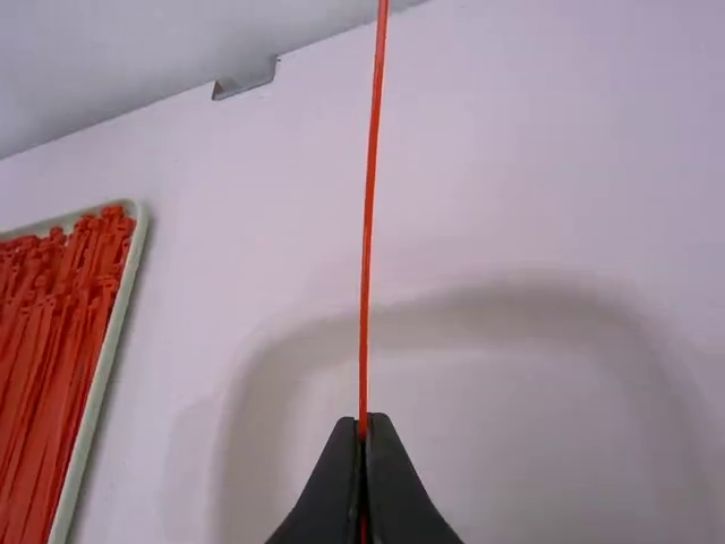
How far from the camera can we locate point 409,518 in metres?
0.06

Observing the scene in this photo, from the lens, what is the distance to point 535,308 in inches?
7.44

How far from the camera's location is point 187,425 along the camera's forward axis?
208mm

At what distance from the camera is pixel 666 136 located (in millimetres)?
224

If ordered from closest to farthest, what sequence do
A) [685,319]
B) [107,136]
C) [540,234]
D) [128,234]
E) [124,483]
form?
[685,319] → [540,234] → [124,483] → [128,234] → [107,136]

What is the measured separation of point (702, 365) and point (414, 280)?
0.435 feet

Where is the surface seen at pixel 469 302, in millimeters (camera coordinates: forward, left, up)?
(197, -47, -11)

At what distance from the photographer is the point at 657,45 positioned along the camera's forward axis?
25.0cm

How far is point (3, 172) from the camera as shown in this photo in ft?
1.60

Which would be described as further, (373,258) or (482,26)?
(482,26)

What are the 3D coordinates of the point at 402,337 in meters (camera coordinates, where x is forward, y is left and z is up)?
(0.218, -0.019, -0.029)

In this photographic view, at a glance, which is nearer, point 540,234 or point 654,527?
point 654,527

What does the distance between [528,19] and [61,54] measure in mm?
409

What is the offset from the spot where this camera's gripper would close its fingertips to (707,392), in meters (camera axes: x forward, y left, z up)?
(0.044, -0.108, -0.002)

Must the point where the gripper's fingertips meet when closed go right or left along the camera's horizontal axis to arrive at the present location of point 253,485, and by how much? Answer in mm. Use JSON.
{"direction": "left", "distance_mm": 52}

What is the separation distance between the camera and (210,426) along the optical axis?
0.20m

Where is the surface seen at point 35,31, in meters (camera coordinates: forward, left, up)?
(0.389, 0.290, 0.217)

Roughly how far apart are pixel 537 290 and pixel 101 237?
32.6 cm

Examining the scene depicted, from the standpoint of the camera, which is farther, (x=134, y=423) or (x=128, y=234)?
(x=128, y=234)

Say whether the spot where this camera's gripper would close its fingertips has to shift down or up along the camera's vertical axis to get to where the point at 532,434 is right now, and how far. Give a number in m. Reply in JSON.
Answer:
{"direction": "down", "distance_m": 0.031}

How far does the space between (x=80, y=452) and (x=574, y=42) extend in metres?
0.39

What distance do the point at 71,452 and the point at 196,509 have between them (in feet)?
0.44

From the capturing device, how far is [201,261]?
312mm

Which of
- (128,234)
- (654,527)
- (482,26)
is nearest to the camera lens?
(654,527)

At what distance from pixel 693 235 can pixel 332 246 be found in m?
0.18

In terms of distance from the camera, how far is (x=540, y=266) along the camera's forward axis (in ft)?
0.72

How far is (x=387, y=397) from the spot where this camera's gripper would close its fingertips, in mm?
124
